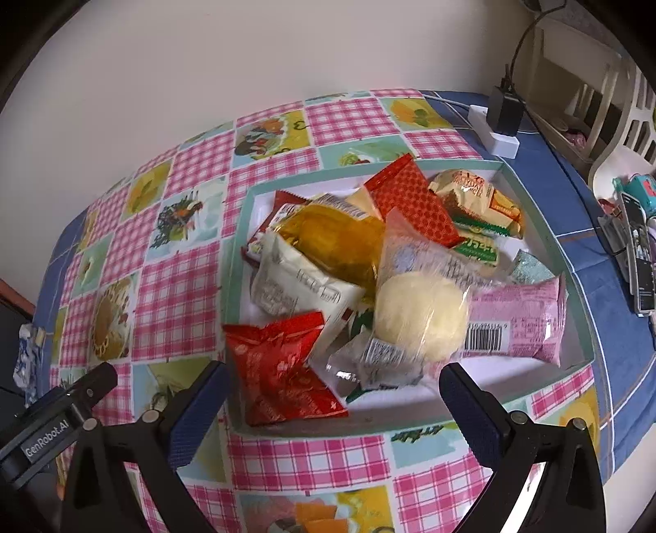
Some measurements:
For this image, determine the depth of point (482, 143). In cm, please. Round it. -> 27cm
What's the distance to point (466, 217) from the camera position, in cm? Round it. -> 19cm
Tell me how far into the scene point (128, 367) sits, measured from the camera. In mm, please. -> 199mm
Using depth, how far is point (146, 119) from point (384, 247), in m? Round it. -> 0.51m
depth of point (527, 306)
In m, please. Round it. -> 0.12m
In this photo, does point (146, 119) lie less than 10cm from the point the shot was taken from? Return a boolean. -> false
